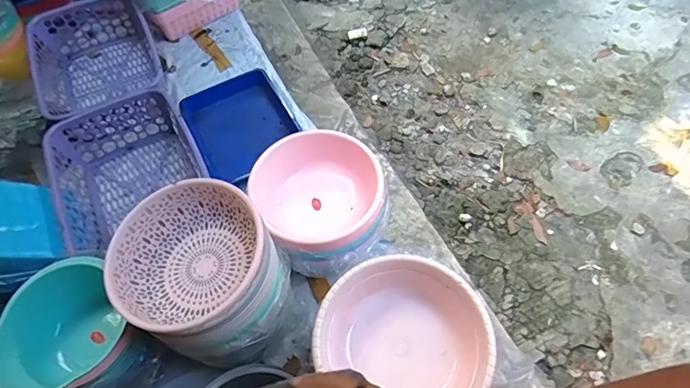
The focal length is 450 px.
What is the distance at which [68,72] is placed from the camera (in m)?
1.330

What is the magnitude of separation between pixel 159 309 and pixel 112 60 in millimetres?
953

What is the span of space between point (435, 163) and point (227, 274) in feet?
3.531

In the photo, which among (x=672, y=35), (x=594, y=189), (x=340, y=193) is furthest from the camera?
(x=672, y=35)

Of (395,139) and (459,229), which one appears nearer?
(459,229)

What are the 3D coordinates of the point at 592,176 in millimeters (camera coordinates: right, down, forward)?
(863, -60, 1564)

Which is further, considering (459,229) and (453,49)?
(453,49)

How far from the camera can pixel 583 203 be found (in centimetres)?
151.6

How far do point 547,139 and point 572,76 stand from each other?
0.363m

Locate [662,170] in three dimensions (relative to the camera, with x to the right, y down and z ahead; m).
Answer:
(1.099, -0.081, 1.551)

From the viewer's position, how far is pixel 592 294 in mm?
1357

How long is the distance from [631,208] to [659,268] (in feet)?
0.691

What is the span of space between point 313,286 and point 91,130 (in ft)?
2.292

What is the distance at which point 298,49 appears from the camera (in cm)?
192.0

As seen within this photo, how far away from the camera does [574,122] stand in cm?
169.3

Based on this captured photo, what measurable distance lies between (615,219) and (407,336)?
1122 millimetres

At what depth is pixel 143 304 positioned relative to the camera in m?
0.718

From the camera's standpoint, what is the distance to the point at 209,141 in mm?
1166

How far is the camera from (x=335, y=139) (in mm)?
902

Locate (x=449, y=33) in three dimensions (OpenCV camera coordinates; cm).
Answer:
(45.8, -69.9, 196.1)

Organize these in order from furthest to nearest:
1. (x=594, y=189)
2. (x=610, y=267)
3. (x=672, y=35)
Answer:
(x=672, y=35) > (x=594, y=189) > (x=610, y=267)

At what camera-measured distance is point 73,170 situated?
1108mm

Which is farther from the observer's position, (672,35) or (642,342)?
(672,35)
